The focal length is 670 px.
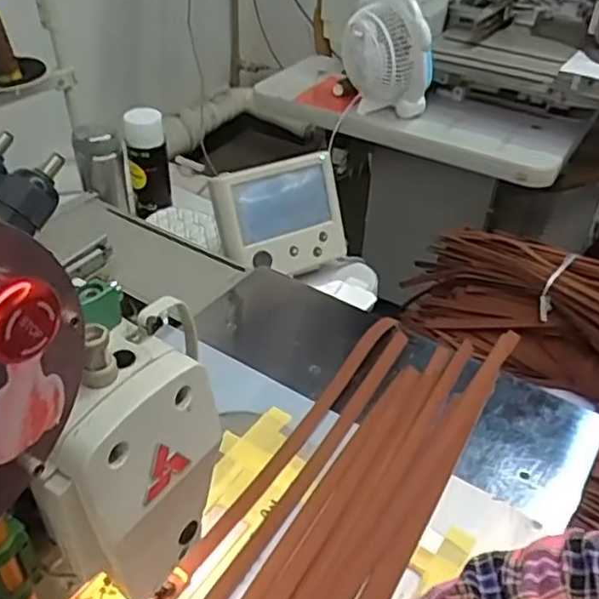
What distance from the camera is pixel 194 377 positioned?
0.39m

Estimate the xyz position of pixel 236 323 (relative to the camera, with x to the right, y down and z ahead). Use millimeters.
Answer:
(-73, 28, 788)

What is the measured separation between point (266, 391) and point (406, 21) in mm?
1104

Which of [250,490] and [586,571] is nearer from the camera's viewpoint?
[586,571]

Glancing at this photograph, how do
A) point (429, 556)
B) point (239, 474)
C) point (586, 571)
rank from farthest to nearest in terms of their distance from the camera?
point (239, 474) > point (429, 556) > point (586, 571)

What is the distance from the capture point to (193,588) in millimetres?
539

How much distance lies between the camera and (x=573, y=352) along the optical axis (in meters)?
1.18

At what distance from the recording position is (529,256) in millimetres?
1266

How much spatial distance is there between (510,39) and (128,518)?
167.4 centimetres

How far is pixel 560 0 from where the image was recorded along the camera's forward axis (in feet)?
5.84

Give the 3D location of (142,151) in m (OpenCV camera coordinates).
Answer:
(-0.254, -0.239, 1.092)

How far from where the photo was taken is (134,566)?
0.42 m

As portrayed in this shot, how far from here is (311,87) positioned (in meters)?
1.76

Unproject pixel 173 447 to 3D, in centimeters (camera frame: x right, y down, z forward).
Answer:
(-7.2, 8.6, 38.8)

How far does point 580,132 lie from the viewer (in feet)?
5.11

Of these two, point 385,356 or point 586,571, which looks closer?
point 586,571

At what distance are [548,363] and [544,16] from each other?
1.06 metres

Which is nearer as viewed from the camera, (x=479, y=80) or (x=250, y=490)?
(x=250, y=490)

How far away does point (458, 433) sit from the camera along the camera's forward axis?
696mm

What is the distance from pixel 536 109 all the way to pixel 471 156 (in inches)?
10.16

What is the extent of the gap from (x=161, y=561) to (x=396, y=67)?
4.638ft

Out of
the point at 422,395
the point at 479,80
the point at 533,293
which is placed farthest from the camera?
the point at 479,80

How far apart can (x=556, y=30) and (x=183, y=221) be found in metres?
1.24
